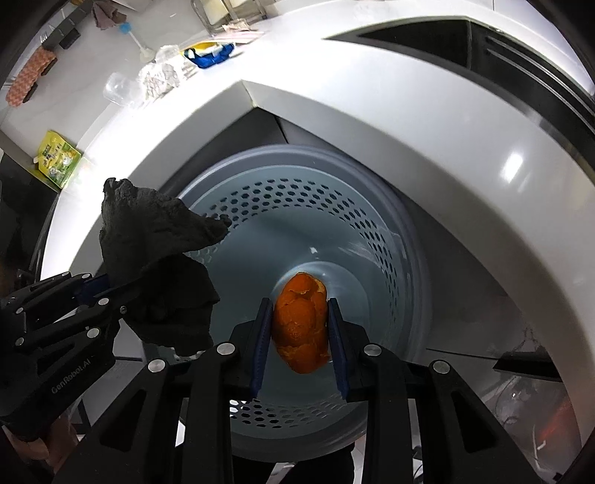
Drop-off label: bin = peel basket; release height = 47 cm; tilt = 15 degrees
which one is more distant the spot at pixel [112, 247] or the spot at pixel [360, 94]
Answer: the spot at pixel [112, 247]
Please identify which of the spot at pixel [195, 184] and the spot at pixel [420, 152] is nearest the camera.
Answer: the spot at pixel [420, 152]
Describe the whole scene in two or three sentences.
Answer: Seen through a wide-angle lens, a gripper's two dark fingers hold an orange, peel-like item above a round basket with holes in its sides. Another black gripper on the left holds a dark cloth. A glossy white counter curves around them, with a dark sink at the upper right and packets and plastic bags at the upper left.
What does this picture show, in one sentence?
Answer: A black robotic gripper holds a crumpled orange item over a grey-blue basket beside a white kitchen counter.
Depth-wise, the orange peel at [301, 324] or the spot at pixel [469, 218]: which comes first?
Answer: the spot at pixel [469, 218]
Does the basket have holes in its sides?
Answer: Yes, it does.
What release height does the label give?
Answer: 47 cm
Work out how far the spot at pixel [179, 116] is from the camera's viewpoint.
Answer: approx. 15.3 centimeters
